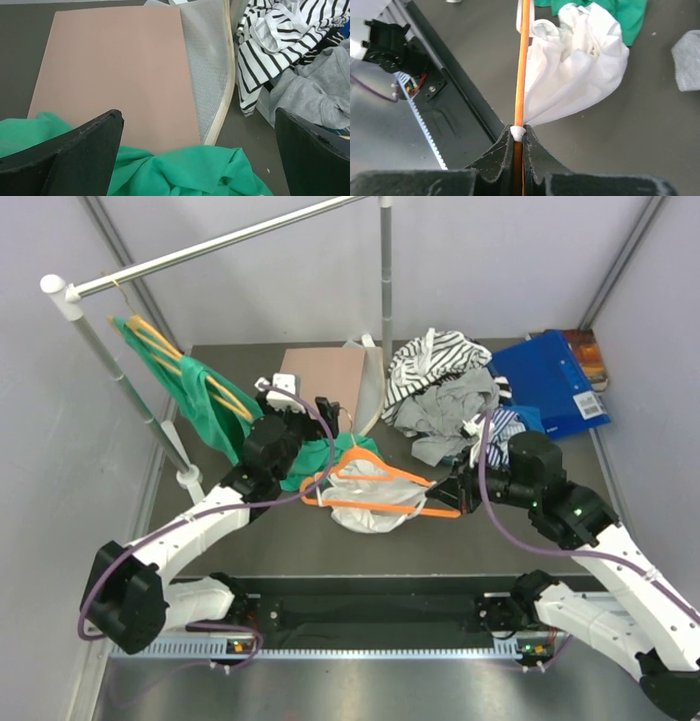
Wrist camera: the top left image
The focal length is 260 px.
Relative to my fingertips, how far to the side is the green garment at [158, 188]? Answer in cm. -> Measured left/right from the fingertips, the green garment at [158, 188] sits 4.0 centimeters left.
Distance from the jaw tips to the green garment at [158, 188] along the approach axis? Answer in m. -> The forward offset of the green garment at [158, 188] from the gripper's fingertips along the approach axis is 0.010 meters.
